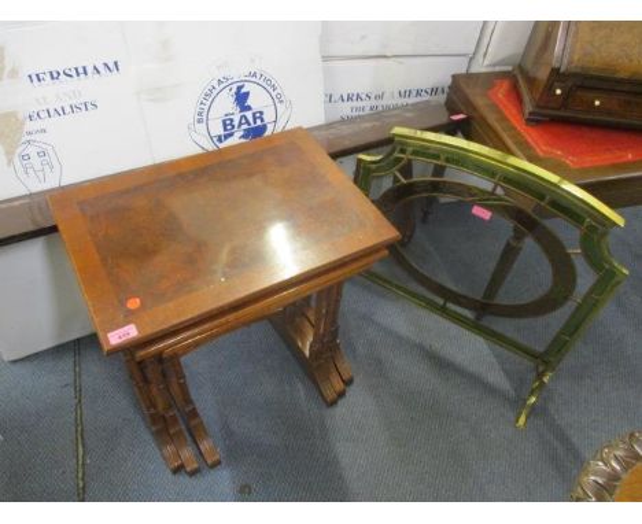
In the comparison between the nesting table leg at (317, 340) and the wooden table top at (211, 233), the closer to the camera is the wooden table top.
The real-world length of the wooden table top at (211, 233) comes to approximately 0.5 m.
